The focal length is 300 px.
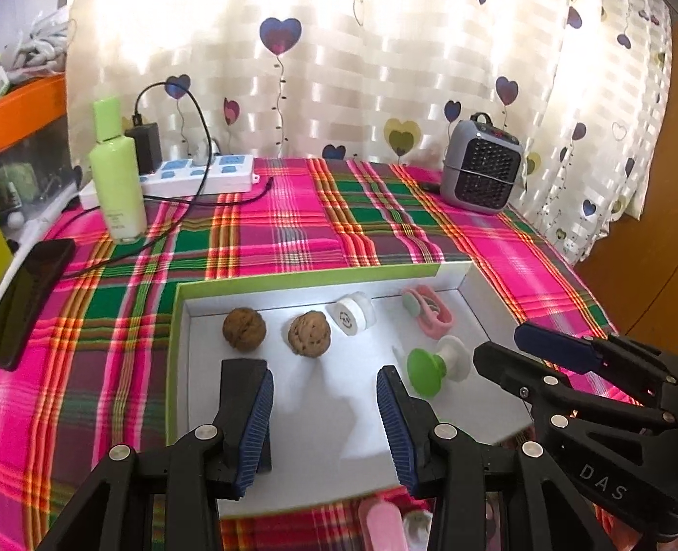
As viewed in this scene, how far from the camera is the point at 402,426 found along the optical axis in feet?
0.255

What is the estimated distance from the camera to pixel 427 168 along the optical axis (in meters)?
0.528

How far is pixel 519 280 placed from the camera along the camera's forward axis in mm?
303

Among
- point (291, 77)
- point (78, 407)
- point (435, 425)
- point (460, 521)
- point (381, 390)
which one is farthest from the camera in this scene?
point (291, 77)

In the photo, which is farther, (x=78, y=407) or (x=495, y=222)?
(x=495, y=222)

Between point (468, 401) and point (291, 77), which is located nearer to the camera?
point (468, 401)

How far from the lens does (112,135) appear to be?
18.9cm

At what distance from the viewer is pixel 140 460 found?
58 mm

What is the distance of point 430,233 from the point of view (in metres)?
0.337

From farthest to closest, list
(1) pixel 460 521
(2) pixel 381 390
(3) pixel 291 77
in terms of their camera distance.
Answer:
(3) pixel 291 77
(2) pixel 381 390
(1) pixel 460 521

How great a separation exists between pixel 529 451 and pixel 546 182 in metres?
0.760

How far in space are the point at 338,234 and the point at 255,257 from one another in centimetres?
8.9

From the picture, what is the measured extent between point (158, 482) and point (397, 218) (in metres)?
0.346

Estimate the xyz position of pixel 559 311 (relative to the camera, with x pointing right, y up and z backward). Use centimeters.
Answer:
(25.6, -3.6, -27.6)

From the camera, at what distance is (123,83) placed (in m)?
0.317

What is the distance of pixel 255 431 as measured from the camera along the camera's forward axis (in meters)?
0.080

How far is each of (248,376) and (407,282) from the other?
0.478ft

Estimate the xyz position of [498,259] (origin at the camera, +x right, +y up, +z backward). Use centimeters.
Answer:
(19.3, 2.2, -32.7)

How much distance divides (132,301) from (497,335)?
30.0cm

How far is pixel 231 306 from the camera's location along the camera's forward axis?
0.203 meters

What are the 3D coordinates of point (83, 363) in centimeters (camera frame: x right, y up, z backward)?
(-18.7, -6.0, -15.3)

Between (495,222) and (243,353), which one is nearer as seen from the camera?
(243,353)

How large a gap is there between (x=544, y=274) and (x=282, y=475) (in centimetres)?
37.4
